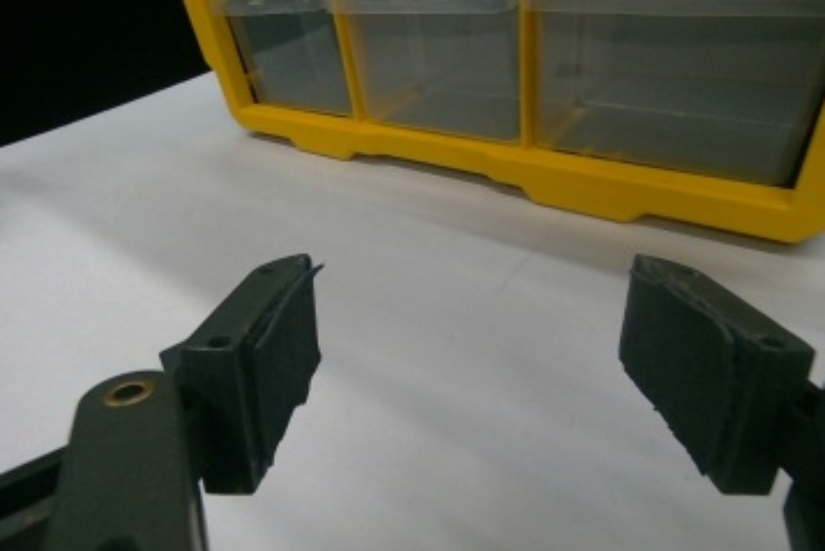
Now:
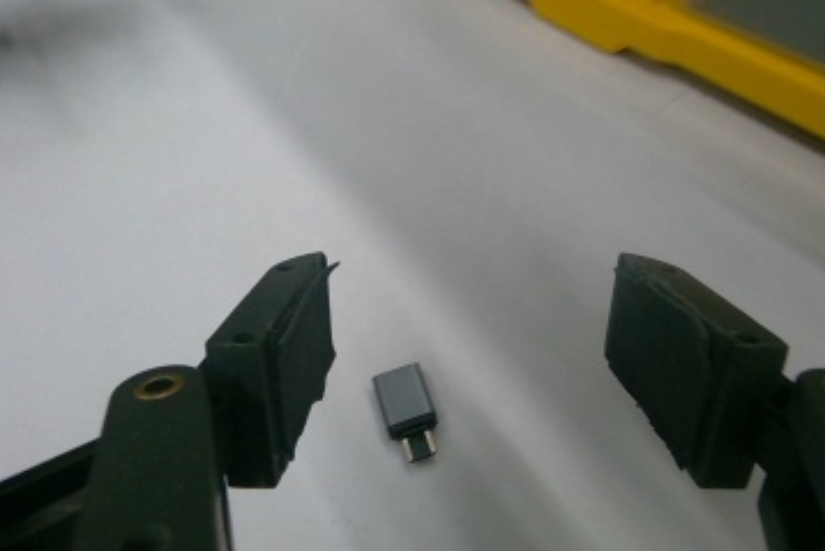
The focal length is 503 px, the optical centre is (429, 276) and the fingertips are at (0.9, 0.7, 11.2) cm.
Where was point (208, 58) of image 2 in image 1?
[47, 215]
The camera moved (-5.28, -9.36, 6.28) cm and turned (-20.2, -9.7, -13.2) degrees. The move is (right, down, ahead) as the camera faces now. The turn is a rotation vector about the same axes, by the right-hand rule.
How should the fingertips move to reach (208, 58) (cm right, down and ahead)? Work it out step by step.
Match in image 1: (47, 215)
Lens distortion: small
With the camera's turn undone = (47, 215) rotated by (20.2, 9.7, 13.2) degrees = (170, -46)
Disparity in y = -46 - 58 = -104 px
Pixels from centre = -46 - 276 = -322 px
Depth = (focal length · move down - pixels from centre · move ahead) / disparity = (503 · (-9.36) - (-322) · 6.28) / (-104) = (-4708.08 - (-2022.16)) / (-104) = -2685.92 / (-104) = 25.8 cm
Right of the camera = (x - centre x) · depth / focal length = (208 - 429) · 25.8 / 503 = -11.3 cm
Down from the camera = (y - centre y) · depth / focal length = (58 - 276) · 25.8 / 503 = -11.2 cm
From the fingertips = (right, down, depth) - fingertips = (-11.3, -11.2, 25.8) - (0.9, 0.7, 11.2) = (-12.2, -11.9, 14.6) cm
Between the fingers? no
